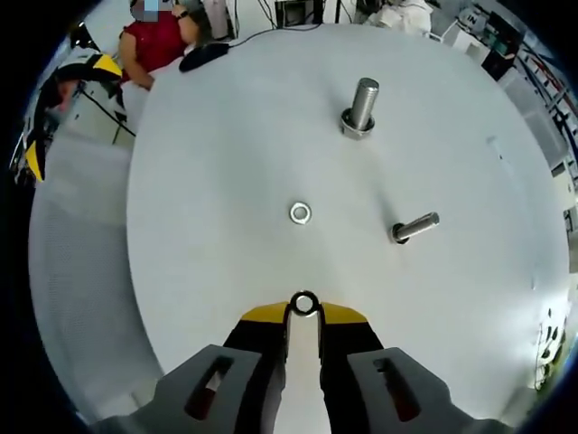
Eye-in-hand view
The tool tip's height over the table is 2.8 centimeters.
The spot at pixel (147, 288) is 0.0 centimeters above the table.
